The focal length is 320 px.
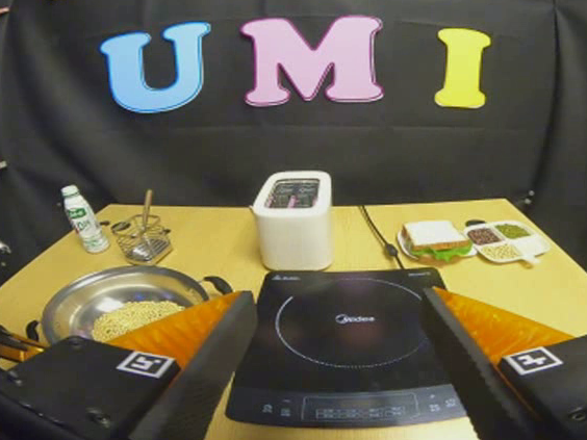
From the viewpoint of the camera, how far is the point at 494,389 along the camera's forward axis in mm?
61

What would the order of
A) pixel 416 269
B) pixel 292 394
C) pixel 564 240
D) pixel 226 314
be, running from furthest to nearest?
1. pixel 564 240
2. pixel 416 269
3. pixel 292 394
4. pixel 226 314

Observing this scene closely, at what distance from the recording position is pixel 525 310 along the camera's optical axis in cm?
35.8

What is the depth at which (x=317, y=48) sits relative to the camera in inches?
24.64

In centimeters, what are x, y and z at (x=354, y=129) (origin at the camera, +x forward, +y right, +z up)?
(73.8, 14.7, 25.1)

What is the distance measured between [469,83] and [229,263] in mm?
755

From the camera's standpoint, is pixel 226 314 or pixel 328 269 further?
pixel 328 269

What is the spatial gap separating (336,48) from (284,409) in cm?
76.6

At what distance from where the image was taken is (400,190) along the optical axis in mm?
827

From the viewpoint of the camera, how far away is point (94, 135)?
758 millimetres

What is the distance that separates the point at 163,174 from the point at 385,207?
611 mm

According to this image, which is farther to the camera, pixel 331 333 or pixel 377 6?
pixel 377 6

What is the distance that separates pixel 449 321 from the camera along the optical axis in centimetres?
10.5

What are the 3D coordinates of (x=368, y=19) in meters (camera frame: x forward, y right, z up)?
(0.574, 0.160, 0.528)

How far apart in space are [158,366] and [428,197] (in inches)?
34.44

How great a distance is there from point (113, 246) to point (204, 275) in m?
0.281

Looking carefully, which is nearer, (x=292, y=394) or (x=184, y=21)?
(x=292, y=394)

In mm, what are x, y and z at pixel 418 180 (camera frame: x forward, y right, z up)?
(807, 340, 119)

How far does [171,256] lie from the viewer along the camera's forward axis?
62.0 centimetres

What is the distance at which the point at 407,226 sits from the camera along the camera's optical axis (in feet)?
1.908

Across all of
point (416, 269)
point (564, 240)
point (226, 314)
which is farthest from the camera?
point (564, 240)

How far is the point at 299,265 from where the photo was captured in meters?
0.531

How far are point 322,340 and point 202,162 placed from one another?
0.629m
